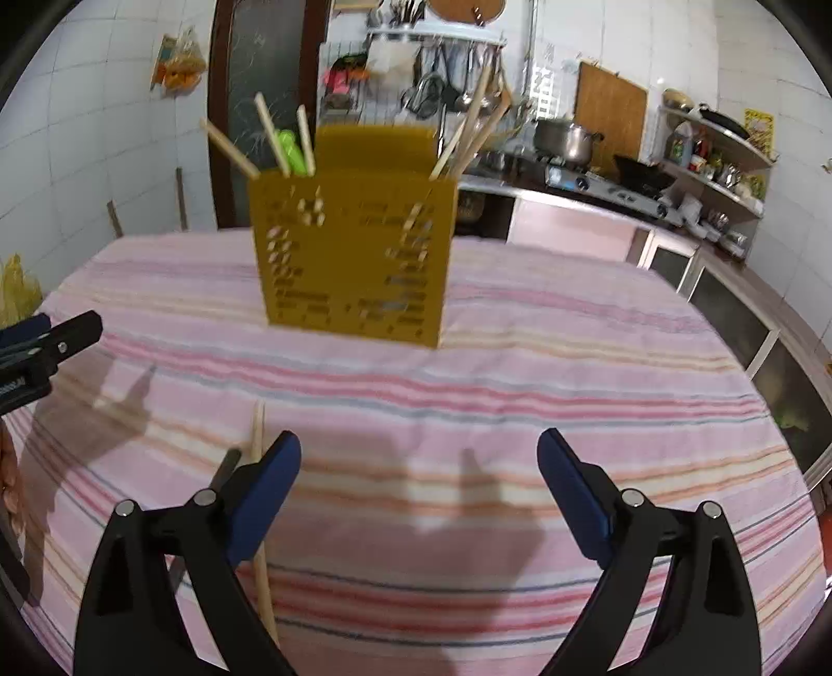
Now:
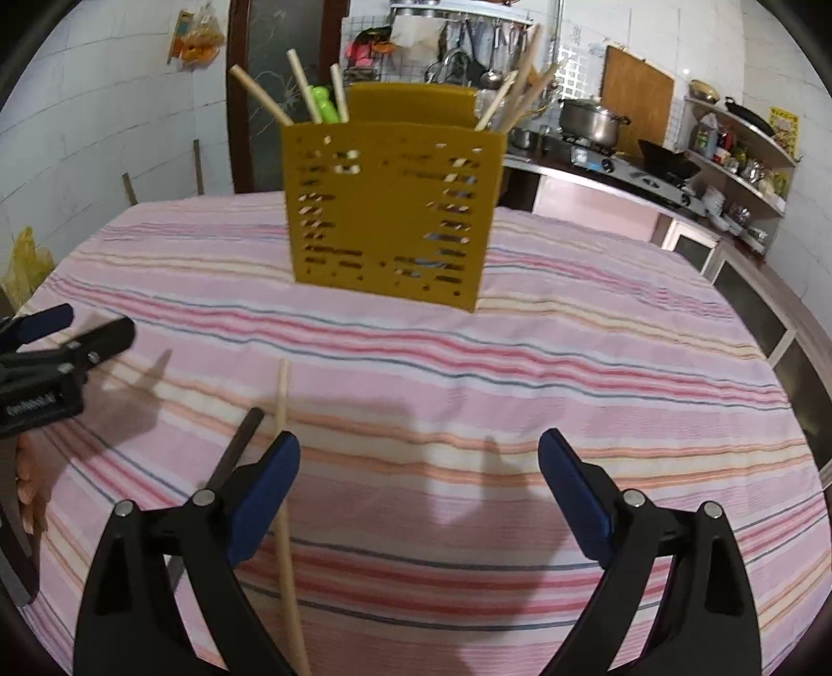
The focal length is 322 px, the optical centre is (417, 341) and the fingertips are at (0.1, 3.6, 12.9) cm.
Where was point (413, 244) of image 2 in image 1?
[376, 288]
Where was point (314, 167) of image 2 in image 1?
[280, 217]
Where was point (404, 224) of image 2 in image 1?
[366, 270]
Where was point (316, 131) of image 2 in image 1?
[281, 183]
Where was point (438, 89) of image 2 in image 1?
[400, 129]
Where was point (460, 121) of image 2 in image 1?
[420, 165]
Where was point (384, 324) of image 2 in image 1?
[350, 366]
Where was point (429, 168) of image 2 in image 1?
[387, 216]
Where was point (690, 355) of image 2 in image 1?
[659, 375]
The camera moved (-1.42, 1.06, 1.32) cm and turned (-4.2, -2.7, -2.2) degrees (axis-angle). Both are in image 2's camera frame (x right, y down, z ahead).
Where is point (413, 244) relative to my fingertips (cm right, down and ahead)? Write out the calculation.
In image 1: (376, 288)
Lens distortion: small
With the camera's turn undone = (376, 288) rotated by (4.2, 2.7, 2.2) degrees = (393, 262)
Parallax in x = 393 − 413 = -20 px
Pixels from centre = 393 − 417 = -24 px
Depth = (focal length × move right − pixels from centre × move ahead) ÷ parallax = (322 × (-1.42) − (-24) × 1.32) ÷ (-20) = (-457.24 − (-31.68)) ÷ (-20) = -425.56 ÷ (-20) = 21.3 cm
Right of the camera ≈ -0.3 cm
Down from the camera ≈ -6.7 cm
From the fingertips = (right, down, depth) − fingertips = (-0.3, -6.7, 21.3) − (0.1, 3.6, 12.9) = (-0.4, -10.3, 8.4) cm
Between the fingers? no
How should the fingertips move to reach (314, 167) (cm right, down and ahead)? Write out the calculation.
In image 1: (280, 217)
Lens distortion: too large to triangulate
Depth by eye ≈ 18.8 cm
Right of the camera ≈ -7.0 cm
Down from the camera ≈ -11.9 cm
From the fingertips = (right, down, depth) − fingertips = (-7.0, -11.9, 18.8) − (0.1, 3.6, 12.9) = (-7.1, -15.5, 5.9) cm
Between the fingers? no
